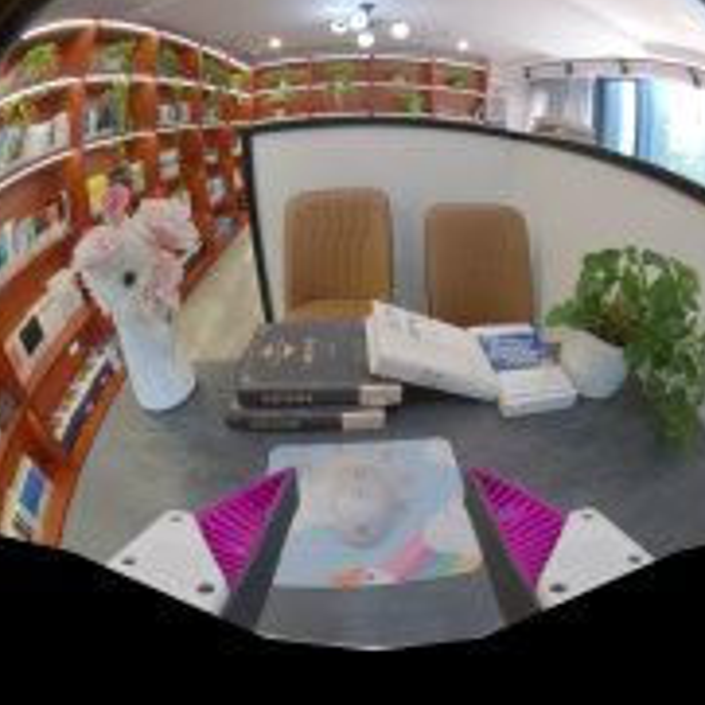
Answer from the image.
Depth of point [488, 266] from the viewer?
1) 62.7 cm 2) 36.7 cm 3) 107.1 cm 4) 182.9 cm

3)

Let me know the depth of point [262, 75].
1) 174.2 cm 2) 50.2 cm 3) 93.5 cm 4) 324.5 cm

4)

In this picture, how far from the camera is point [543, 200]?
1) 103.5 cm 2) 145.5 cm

1)

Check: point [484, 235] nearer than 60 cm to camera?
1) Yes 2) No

2)

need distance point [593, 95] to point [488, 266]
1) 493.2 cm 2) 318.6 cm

2)

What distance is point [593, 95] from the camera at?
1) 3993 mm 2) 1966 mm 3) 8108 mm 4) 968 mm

2)

